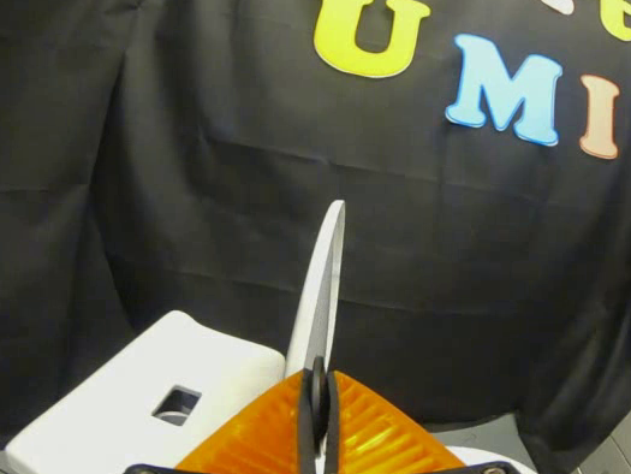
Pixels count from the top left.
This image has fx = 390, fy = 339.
depth reading for pixel [411, 320] (centimeters) = 105.5
d_depth(pixel [9, 344], the white toilet tank @ [125, 424]) (centimeters) = 42.3
pixel [600, 96] depth (from camera) (centimeters) = 98.2
real distance the white toilet tank @ [125, 424] to pixel [411, 320] (centimeters) = 89.4
estimated depth of pixel [158, 122] (centimeters) = 94.7
true distance pixel [627, 197] to pixel [9, 344] (centimeters) = 188.1
depth to pixel [581, 159] (centimeters) = 100.5
pixel [410, 315] range from camera (centimeters) = 105.2
